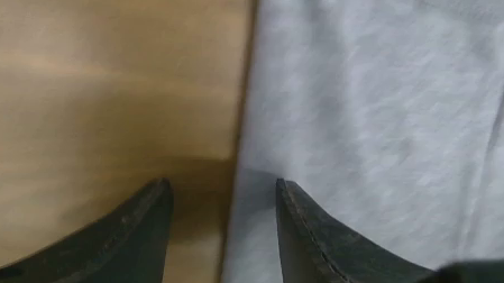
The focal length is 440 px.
Compared with the fingertips, the grey cloth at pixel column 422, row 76 sits off to the side by 75 millimetres right.
The fingertips would come level with the grey cloth after a forward move of 40 millimetres.
